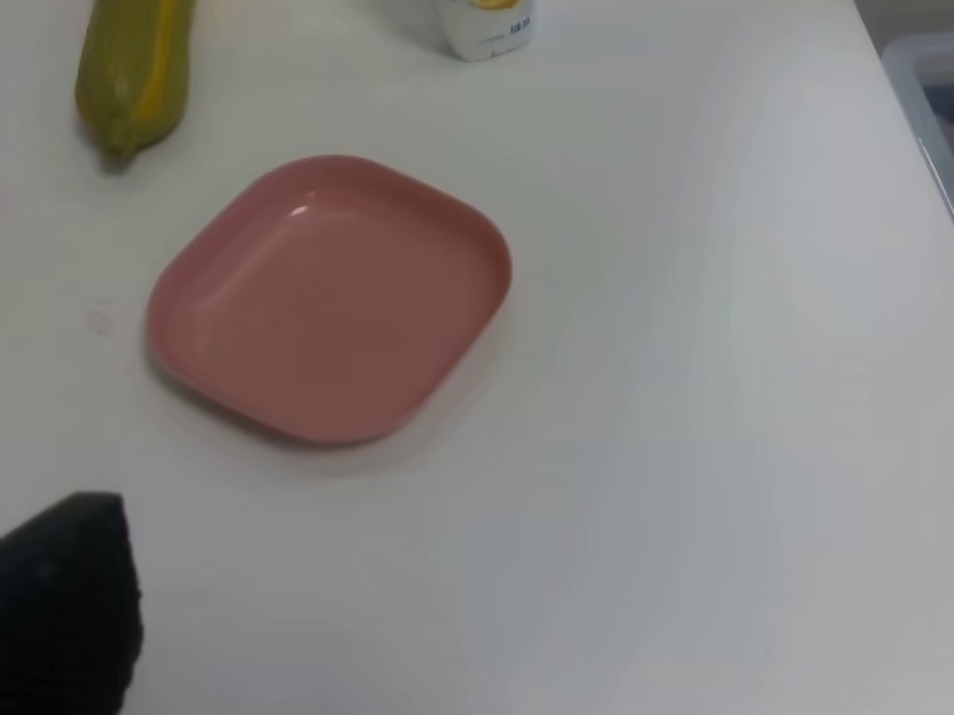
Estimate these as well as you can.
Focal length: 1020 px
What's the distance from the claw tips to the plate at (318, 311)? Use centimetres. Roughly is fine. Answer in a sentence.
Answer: From the fingertips, the distance to the plate comes to 35 centimeters.
